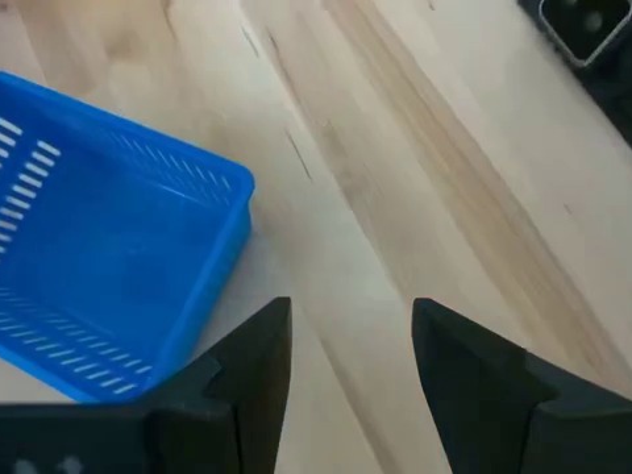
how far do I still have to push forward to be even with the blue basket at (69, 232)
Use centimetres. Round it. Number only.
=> 13
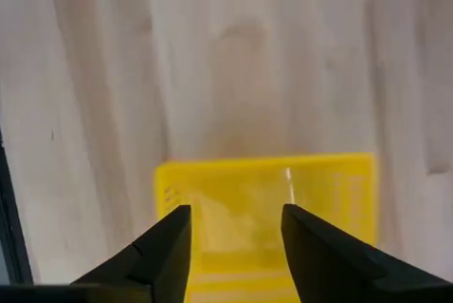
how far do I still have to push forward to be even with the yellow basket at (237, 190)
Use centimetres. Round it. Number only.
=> 15
